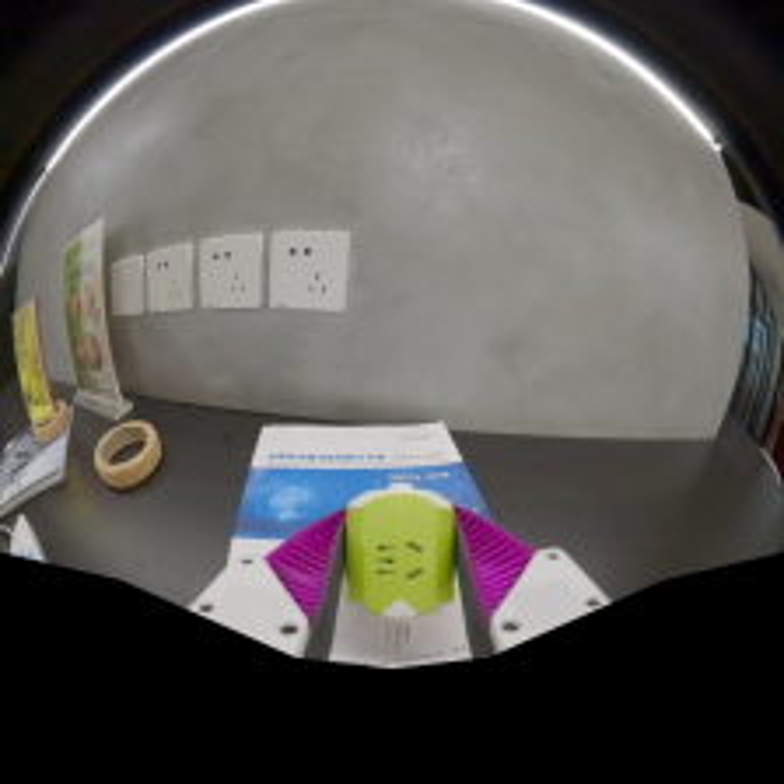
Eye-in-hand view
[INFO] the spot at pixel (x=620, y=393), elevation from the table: 79 mm
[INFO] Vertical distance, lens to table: 222 mm
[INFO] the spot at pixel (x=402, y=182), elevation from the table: 291 mm
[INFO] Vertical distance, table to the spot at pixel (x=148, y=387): 20 mm
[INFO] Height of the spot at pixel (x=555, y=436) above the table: 0 mm
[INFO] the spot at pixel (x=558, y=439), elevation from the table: 0 mm
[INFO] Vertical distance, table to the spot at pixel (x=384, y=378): 68 mm
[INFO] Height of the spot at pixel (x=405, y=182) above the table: 292 mm
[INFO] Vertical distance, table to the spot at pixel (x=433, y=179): 299 mm
